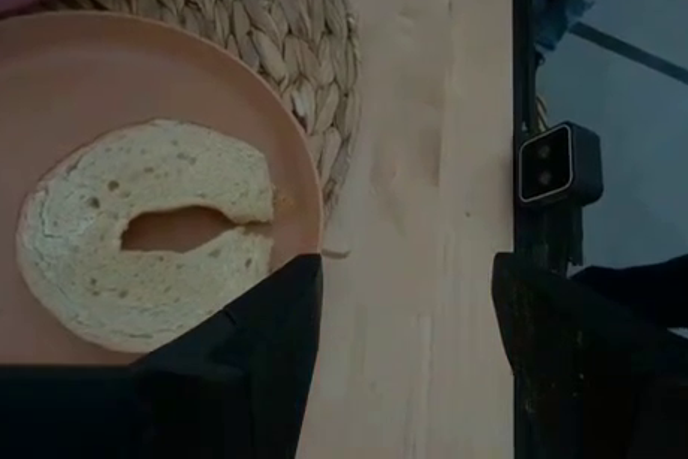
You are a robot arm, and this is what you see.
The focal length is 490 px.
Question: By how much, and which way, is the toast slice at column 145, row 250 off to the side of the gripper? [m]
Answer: 0.105 m left

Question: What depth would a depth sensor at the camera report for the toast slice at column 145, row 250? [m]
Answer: 0.203 m

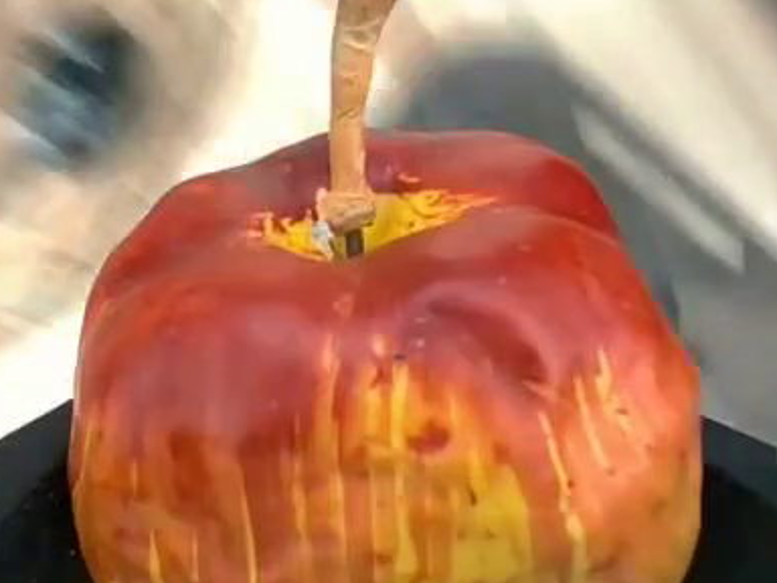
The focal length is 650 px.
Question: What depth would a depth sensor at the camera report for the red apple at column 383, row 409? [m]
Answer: 0.058 m

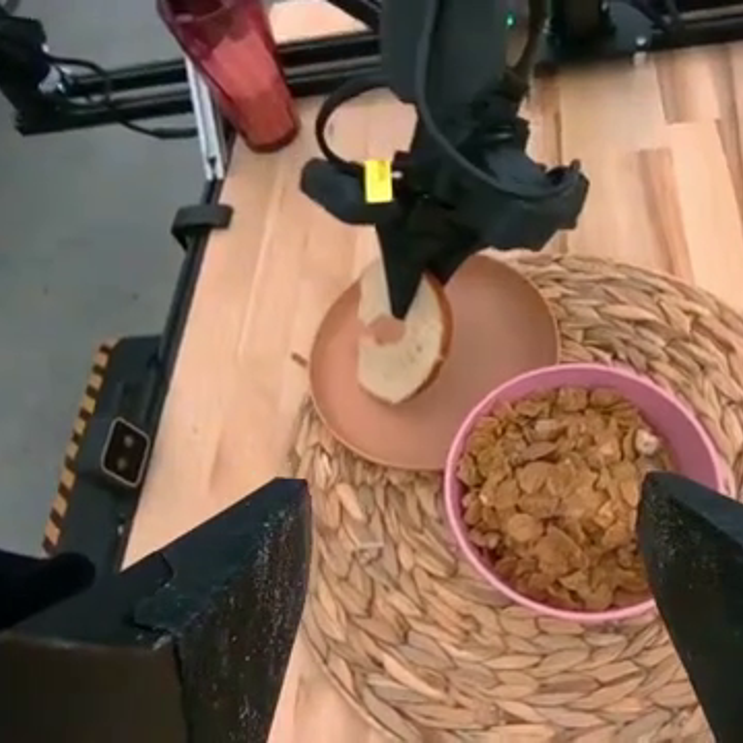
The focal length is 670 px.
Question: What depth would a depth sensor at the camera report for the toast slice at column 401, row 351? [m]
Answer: 0.476 m

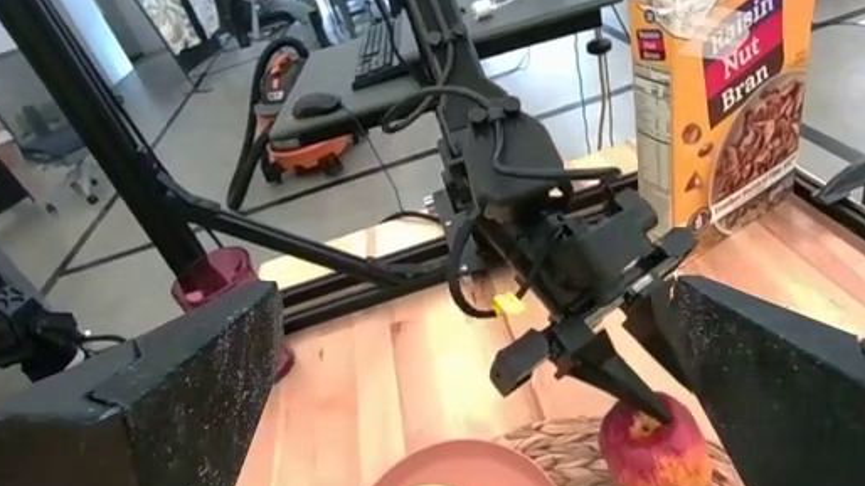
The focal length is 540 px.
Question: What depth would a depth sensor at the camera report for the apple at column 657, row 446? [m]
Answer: 0.367 m

